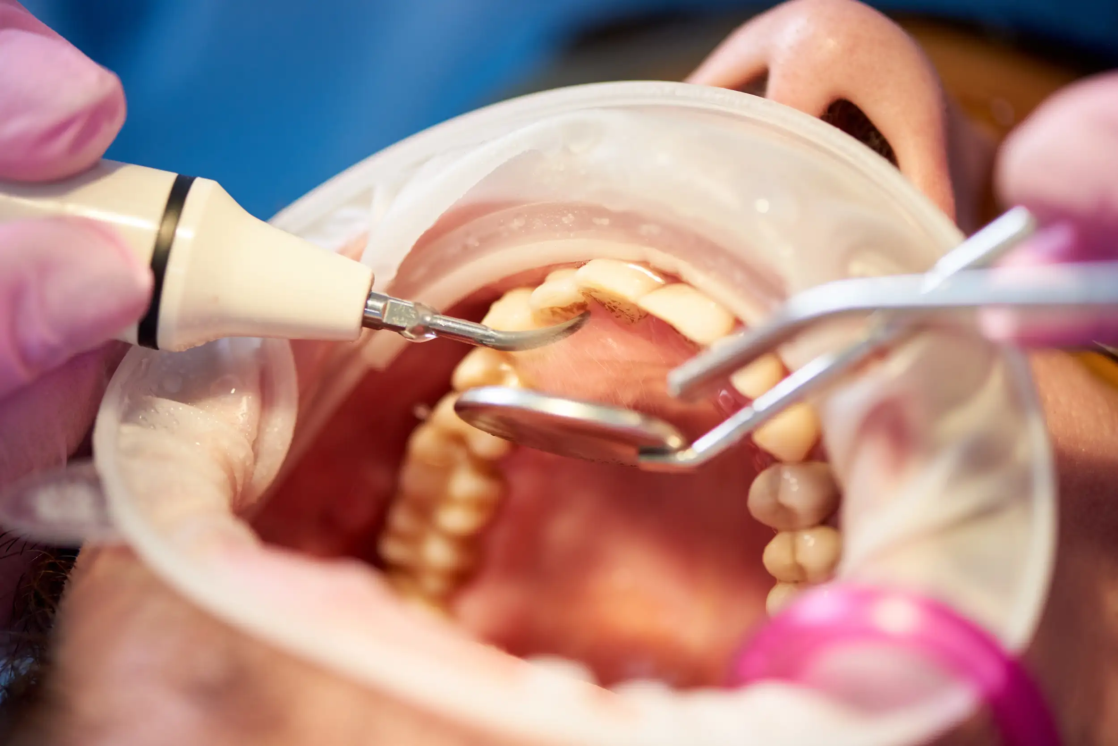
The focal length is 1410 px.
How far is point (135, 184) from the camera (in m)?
0.13
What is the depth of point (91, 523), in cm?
13.0
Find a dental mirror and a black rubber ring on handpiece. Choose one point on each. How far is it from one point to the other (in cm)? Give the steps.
Dental mirror: at (568, 424), depth ≈ 13.6 cm
Black rubber ring on handpiece: at (163, 258), depth ≈ 13.0 cm
Gap across the image ≈ 4.1 cm
Depth gap = 13.6 − 13.0 = 0.6 cm
Distance = √(gap across the image² + depth gap²) = √(4.1² + 0.6²) = 4.1 cm
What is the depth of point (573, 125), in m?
0.15
